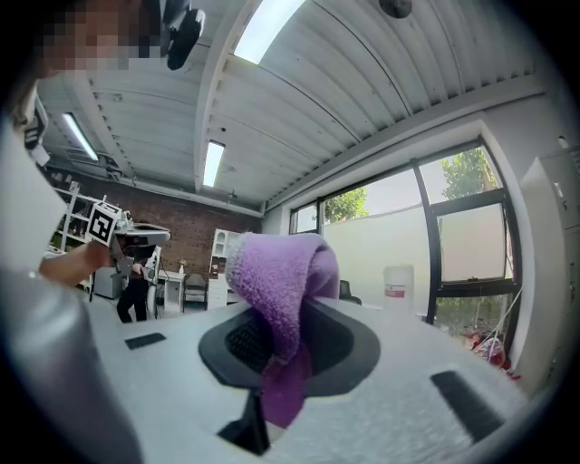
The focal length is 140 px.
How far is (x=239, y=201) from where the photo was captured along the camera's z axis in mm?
3777

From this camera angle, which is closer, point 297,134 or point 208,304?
point 297,134

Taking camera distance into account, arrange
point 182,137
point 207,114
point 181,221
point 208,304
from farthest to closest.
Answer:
point 181,221 → point 208,304 → point 182,137 → point 207,114

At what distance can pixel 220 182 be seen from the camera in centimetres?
286.7

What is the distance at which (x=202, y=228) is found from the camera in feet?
10.339

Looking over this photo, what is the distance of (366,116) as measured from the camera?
3.847 feet

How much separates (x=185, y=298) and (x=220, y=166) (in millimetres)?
2942

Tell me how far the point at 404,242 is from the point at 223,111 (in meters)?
2.631

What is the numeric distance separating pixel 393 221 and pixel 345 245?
79.2 centimetres

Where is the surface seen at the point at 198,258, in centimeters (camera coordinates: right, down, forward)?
(-229.2, 73.3, 298.4)

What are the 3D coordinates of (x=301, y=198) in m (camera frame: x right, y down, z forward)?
(0.222, -0.627, 2.785)

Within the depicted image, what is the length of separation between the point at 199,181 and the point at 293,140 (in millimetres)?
2080

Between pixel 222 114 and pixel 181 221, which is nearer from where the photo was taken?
pixel 222 114

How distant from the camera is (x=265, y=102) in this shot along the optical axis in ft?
3.793

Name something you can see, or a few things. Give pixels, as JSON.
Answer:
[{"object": "purple cloth", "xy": [282, 298]}]

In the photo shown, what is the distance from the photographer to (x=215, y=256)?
10.094 feet

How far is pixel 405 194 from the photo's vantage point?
1.402m

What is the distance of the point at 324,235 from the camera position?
245.6 centimetres
